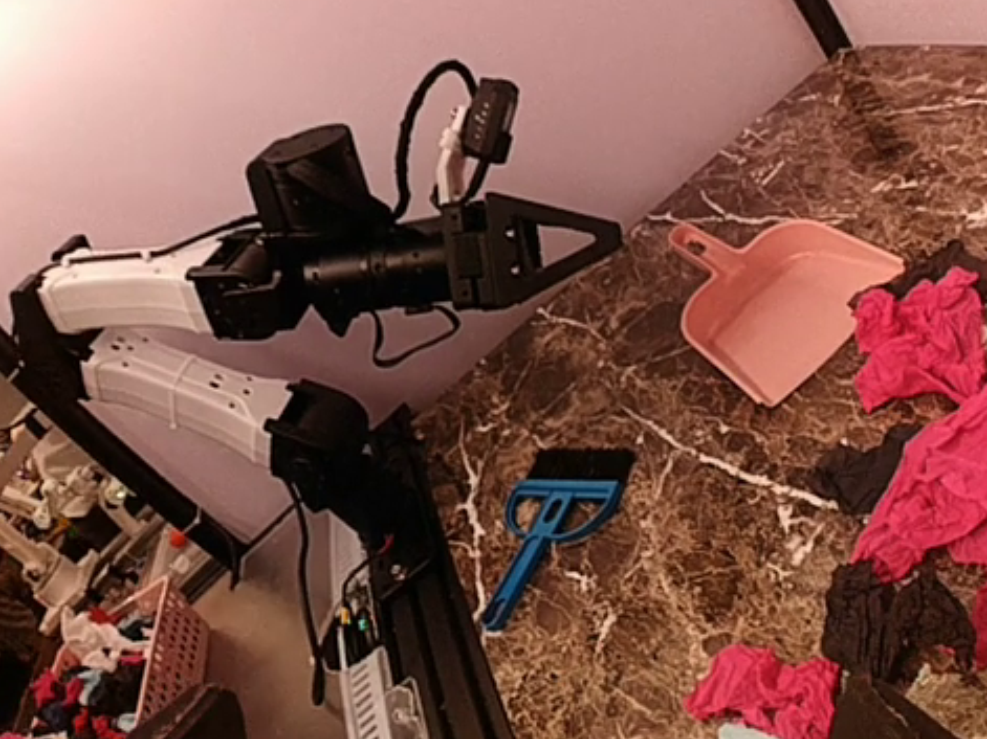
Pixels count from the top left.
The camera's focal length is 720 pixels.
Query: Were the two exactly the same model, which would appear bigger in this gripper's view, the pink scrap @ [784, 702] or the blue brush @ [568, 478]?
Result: the pink scrap
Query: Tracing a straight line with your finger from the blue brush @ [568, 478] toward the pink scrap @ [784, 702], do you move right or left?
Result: right
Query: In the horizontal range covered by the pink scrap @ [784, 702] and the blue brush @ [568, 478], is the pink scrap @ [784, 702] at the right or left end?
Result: right
